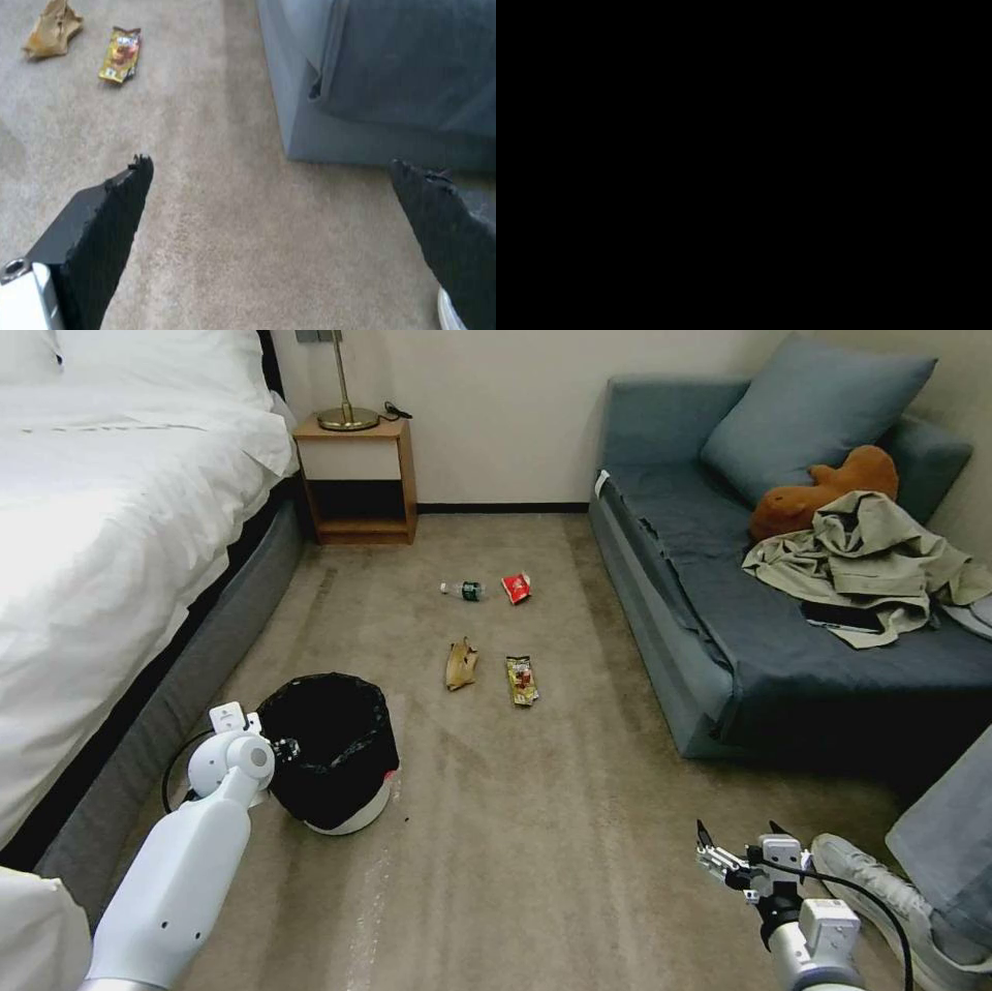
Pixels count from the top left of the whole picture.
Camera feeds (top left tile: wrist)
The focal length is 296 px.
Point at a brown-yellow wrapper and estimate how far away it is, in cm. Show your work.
Position in the image: (120, 55)
Edges: (106, 49), (138, 59)
Size in the image = √((138 - 106)² + (59 - 49)²) = 34 px
Actual size ≈ 8.6 cm
Distance from the camera = focal length · actual size / size in the image = 296 · 8.6 / 34 = 74.9 cm
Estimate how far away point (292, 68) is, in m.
0.551
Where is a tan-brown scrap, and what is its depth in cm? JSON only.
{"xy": [53, 27], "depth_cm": 74.4}
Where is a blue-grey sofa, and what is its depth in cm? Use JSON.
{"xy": [394, 54], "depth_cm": 42.4}
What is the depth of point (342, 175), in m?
0.601
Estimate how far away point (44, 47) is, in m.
0.710
